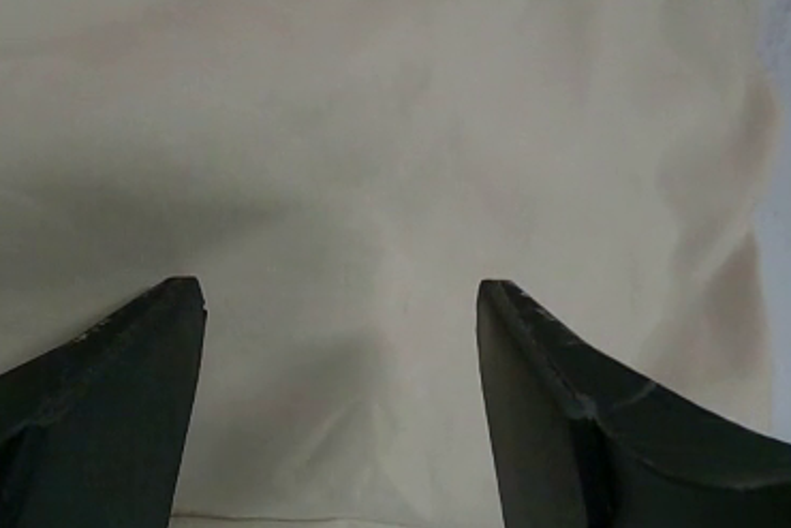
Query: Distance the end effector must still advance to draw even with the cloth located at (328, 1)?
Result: 7.4 cm.
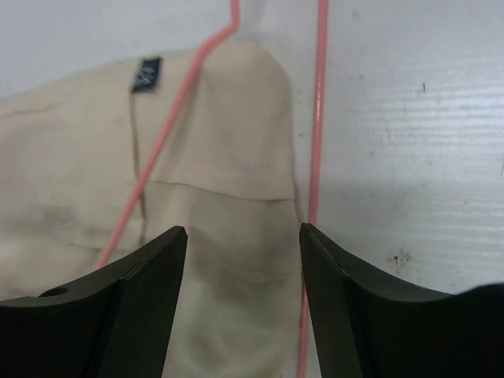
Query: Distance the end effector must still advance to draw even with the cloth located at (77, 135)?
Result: 6.6 cm.
